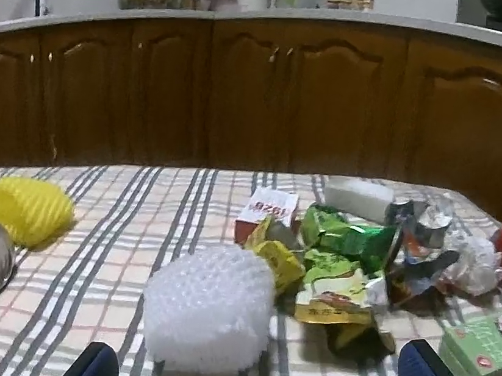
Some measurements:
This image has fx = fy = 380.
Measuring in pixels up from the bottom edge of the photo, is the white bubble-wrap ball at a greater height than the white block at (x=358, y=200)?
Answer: No
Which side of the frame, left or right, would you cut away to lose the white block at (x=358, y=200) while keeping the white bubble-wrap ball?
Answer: Right
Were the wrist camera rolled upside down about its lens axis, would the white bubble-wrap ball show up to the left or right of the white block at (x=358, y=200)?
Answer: Right
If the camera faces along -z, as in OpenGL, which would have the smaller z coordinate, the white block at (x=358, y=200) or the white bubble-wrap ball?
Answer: The white block
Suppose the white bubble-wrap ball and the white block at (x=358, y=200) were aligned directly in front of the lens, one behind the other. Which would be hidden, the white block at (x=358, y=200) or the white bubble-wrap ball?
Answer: The white block
